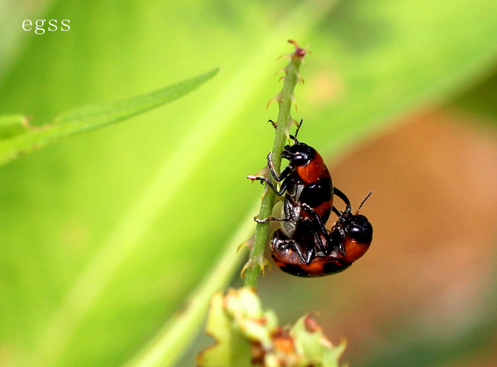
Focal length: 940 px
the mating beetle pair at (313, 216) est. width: 0.01 m
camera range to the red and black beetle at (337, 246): 0.08 m
